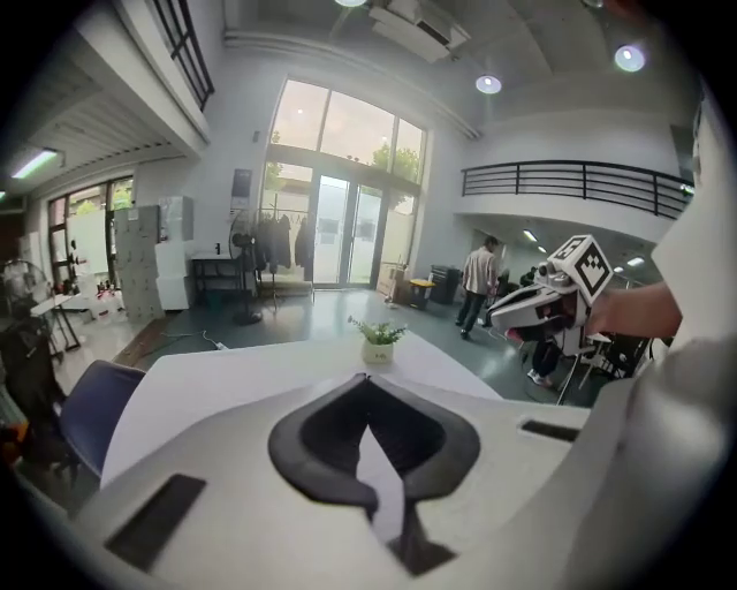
Q1. What's the depth of the spot at pixel <280, 244> in this frame?
[1] 4.0 m
[2] 2.7 m
A1. 2

Q2. I'm checking: the spot at pixel <367, 158> further than 2.2 m from the camera?
[1] No
[2] Yes
A2. 2

Q3. please estimate depth for the spot at pixel <210, 309>
[1] 3.9 m
[2] 2.2 m
A3. 2

